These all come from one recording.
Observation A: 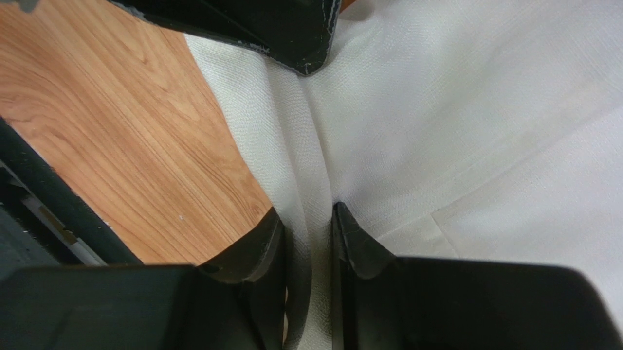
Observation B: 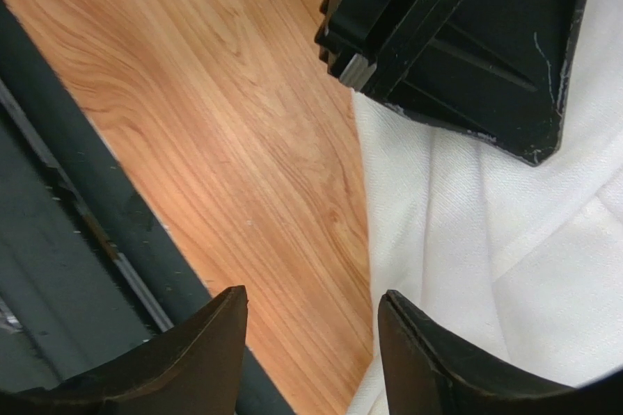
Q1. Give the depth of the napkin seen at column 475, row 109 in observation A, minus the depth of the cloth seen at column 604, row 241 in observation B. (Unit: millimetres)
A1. -56 mm

